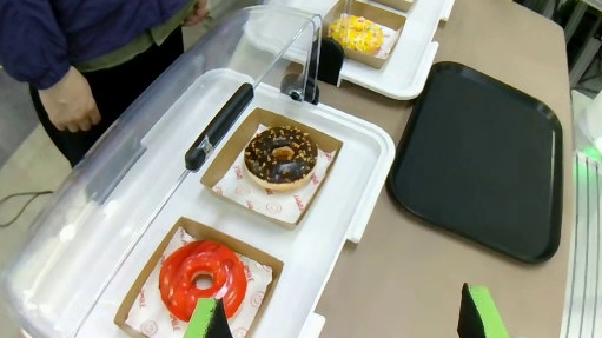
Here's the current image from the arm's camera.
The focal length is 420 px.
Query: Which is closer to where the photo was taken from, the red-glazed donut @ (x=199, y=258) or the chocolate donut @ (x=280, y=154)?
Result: The red-glazed donut
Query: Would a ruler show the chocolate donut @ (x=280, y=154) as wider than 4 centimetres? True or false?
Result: True
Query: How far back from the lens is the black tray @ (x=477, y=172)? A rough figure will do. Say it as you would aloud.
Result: Fifty-nine centimetres
